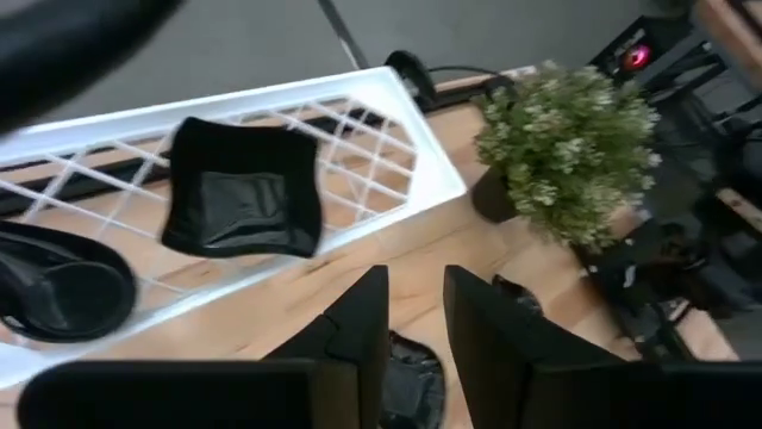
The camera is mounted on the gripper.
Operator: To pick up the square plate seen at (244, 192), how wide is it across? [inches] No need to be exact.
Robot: About 4 inches.
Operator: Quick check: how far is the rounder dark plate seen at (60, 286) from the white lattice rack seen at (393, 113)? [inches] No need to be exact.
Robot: About 10 inches.
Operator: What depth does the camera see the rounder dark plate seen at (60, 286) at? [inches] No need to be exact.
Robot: About 7 inches.
